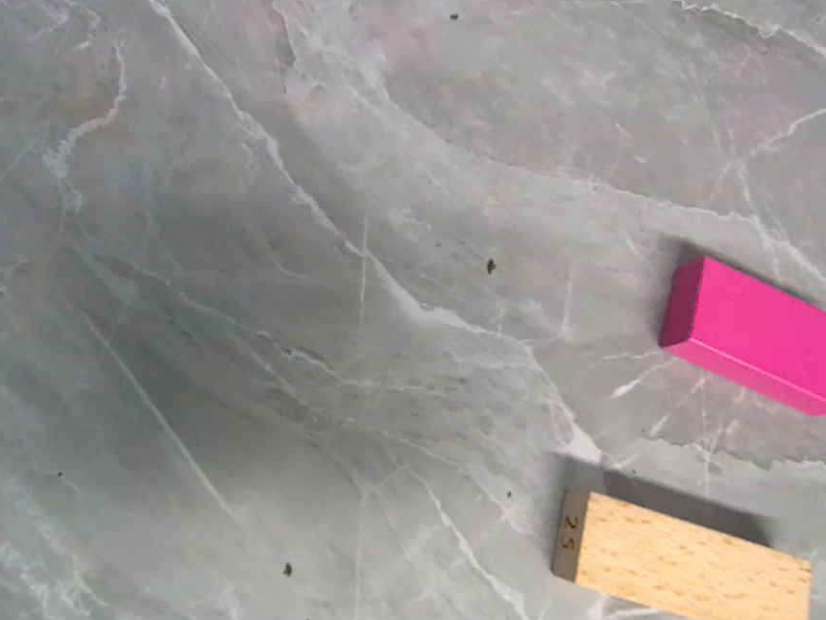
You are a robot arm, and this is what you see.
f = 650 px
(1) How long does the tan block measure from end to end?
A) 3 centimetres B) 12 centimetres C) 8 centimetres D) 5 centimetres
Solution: C
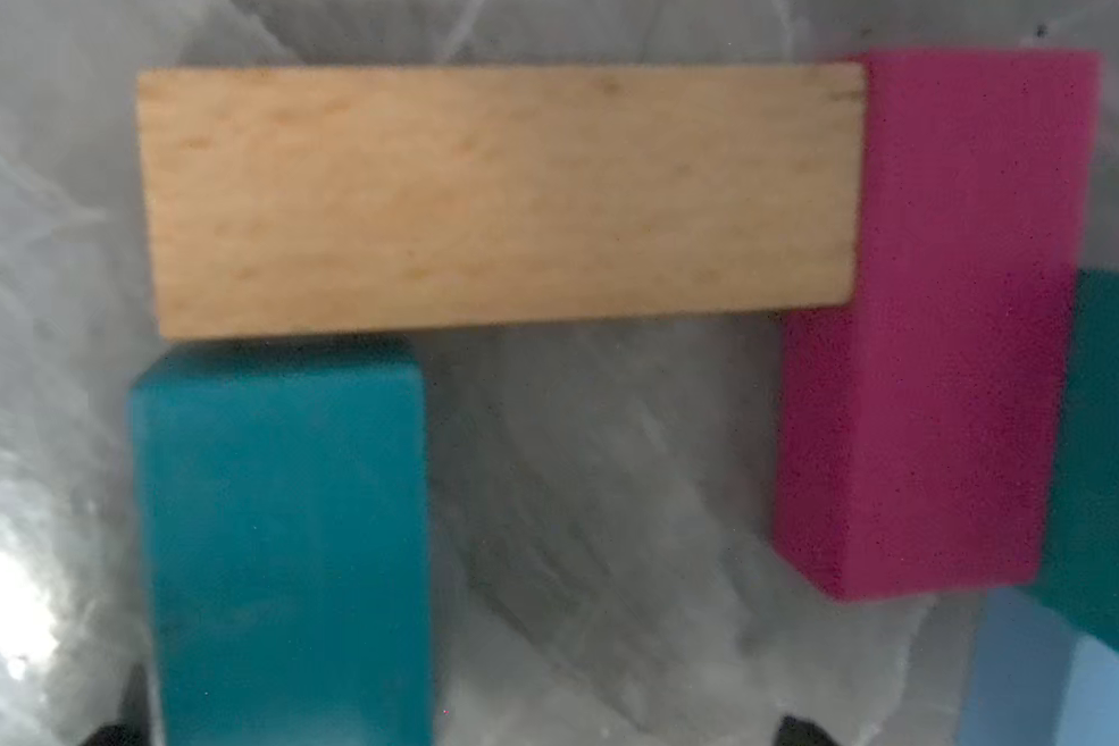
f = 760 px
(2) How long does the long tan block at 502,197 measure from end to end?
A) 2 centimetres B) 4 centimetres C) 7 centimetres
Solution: C
